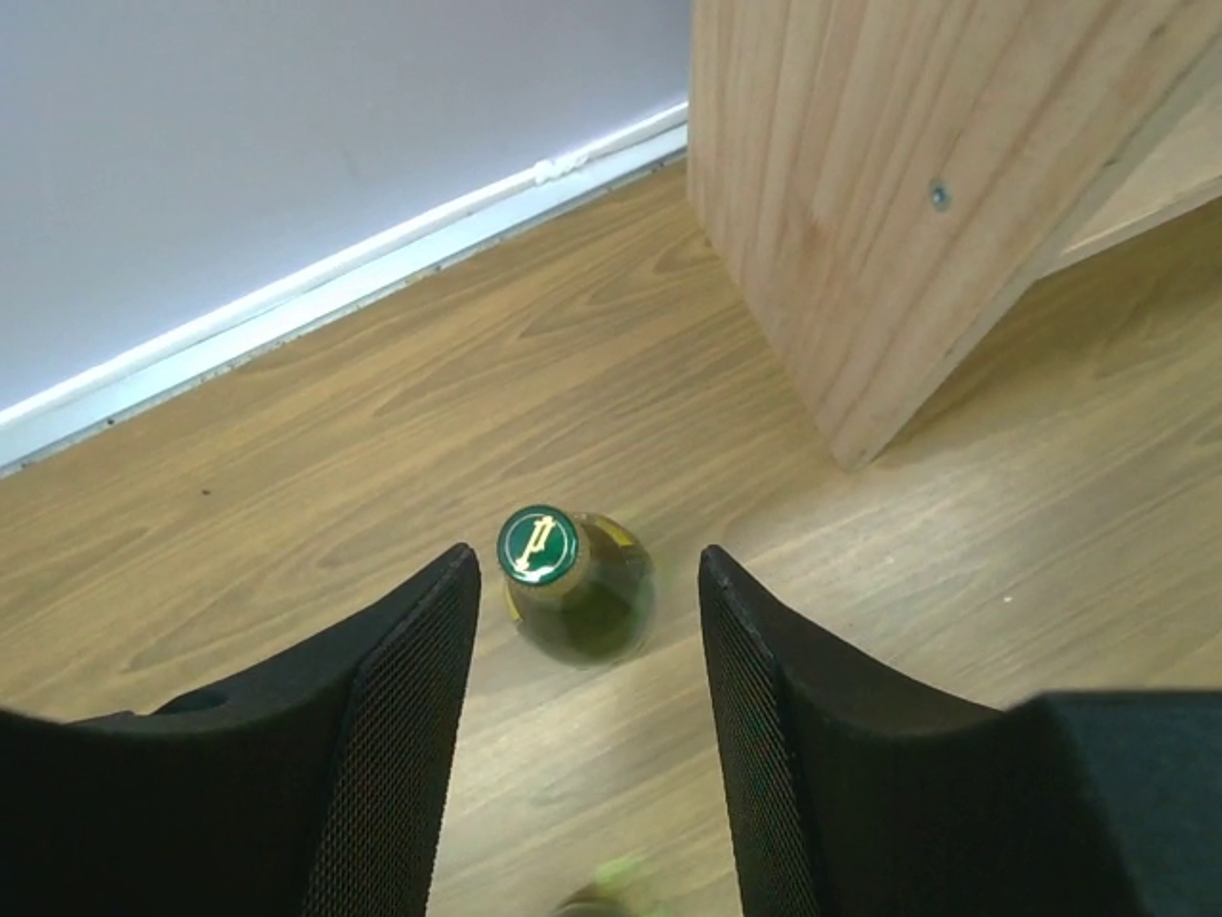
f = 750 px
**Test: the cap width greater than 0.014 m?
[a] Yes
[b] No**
[a] Yes

